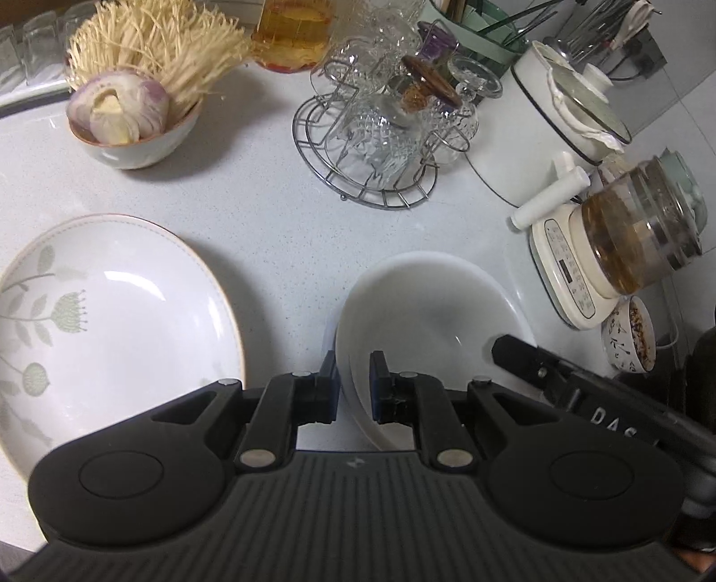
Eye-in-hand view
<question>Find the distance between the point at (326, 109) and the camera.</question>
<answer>About 33.8 cm</answer>
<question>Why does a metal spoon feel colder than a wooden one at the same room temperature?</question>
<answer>Metal conducts heat away from your hand faster than wood does.</answer>
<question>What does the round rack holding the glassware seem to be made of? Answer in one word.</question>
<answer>Metal</answer>
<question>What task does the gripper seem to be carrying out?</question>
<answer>Gripping a white bowl's rim</answer>
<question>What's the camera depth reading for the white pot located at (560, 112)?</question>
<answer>About 28.0 cm</answer>
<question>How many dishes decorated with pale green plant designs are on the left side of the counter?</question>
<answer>There is one dish with pale green plant designs.</answer>
